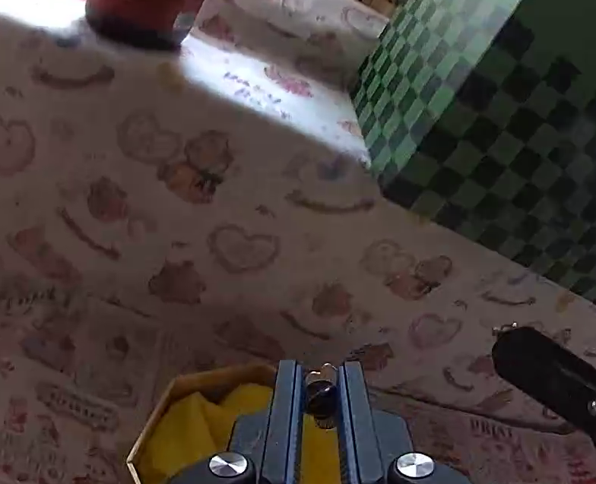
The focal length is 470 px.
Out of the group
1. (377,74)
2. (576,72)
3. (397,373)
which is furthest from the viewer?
(397,373)

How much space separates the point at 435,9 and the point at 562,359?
17.5 centimetres

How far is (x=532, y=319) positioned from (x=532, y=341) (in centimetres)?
16.9

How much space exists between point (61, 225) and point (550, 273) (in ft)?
0.852

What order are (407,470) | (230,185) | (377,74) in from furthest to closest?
(377,74) > (230,185) > (407,470)

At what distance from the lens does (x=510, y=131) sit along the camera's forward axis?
0.173 m

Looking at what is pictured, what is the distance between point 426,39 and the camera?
0.671 ft

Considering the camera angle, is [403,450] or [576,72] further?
[576,72]

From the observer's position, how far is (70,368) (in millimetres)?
215

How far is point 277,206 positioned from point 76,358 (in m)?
0.133

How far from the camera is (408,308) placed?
0.267 meters

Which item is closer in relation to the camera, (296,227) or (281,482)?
(281,482)

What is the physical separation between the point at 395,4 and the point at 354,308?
0.225m

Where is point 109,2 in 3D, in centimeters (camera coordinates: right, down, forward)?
(-8.6, -10.8, 17.8)

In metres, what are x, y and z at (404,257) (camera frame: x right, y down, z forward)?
(0.056, 0.008, 0.242)

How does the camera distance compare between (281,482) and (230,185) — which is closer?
(281,482)

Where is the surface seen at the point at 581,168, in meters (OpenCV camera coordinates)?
(0.129, -0.034, 0.183)

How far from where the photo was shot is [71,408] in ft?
0.650

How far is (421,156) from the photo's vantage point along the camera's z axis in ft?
0.596

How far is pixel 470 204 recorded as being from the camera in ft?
0.644

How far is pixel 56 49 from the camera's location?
0.169 meters

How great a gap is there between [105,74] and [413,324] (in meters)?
0.219

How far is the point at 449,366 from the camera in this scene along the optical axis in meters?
0.307
